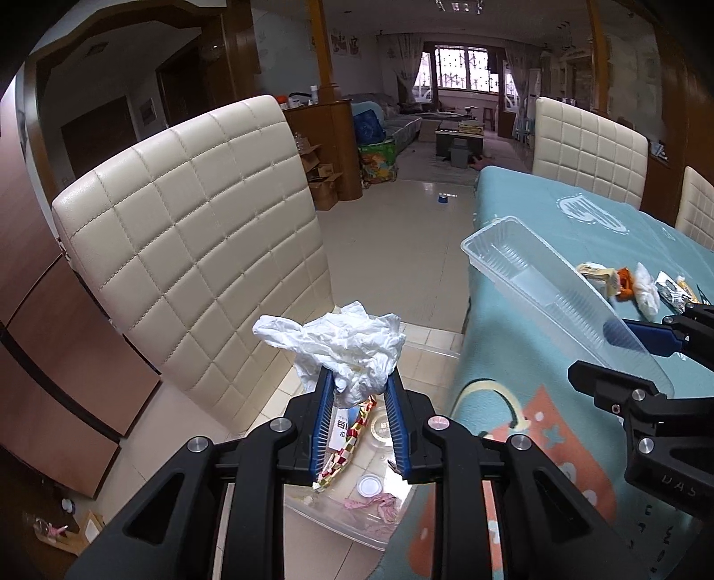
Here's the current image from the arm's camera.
In the depth comparison of pixel (280, 367) and pixel (220, 121), the closer one is pixel (220, 121).
The distance from the camera to pixel (408, 122) is 3333 millimetres.
From the lens, pixel (434, 172) is about 2612 millimetres away.
The camera sees pixel (461, 369) at a depth of 210 millimetres.
The Euclidean distance from pixel (461, 369) to pixel (444, 174) measures 2857 millimetres.
The depth of pixel (128, 317) is 232 millimetres.
Pixel (444, 174) is at a depth of 2554 millimetres.
